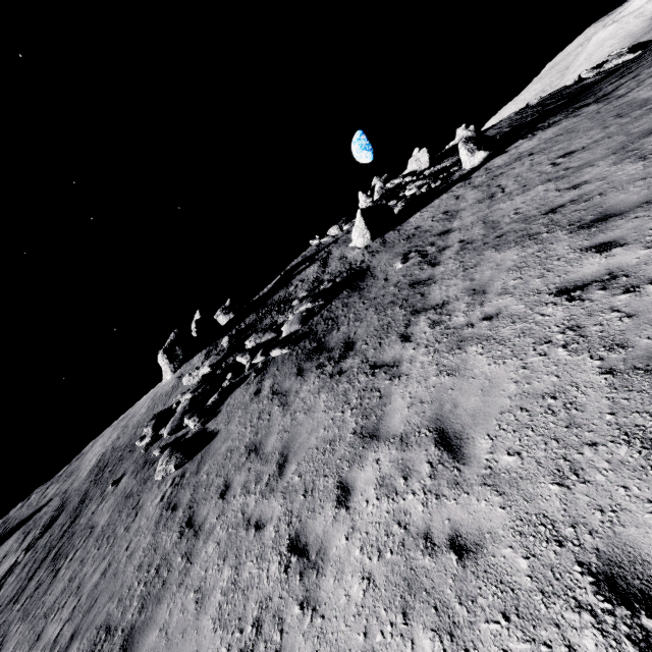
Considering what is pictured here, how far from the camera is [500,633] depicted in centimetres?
253

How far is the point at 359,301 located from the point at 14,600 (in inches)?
607

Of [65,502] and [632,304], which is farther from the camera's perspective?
[65,502]

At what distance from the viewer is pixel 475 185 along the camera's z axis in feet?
54.3

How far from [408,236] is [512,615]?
51.4 ft

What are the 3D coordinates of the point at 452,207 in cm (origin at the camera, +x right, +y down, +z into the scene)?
(619, -579, 1590)

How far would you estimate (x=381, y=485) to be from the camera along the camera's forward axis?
15.7ft

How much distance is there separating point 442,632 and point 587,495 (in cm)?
172

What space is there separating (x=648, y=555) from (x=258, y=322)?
1859 cm

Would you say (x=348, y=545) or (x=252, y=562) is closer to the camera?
(x=348, y=545)

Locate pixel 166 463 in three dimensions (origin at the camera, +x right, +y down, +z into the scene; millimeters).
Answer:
(-5429, 4666, 11102)

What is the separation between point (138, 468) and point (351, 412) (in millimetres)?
10871

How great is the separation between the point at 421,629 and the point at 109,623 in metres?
7.30

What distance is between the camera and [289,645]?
152 inches

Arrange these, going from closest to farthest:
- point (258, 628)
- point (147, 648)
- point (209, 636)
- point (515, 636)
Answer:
point (515, 636) < point (258, 628) < point (209, 636) < point (147, 648)

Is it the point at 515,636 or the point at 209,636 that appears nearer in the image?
the point at 515,636

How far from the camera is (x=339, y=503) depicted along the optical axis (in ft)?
16.8

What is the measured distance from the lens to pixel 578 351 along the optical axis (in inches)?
161

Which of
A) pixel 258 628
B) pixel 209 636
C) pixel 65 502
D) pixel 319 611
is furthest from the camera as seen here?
pixel 65 502

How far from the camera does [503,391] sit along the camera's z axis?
14.6 feet

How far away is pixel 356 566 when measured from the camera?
401 cm

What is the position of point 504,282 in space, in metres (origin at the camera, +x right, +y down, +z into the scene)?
(3.71, -0.90, 6.76)

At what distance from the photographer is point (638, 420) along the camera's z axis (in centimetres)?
297
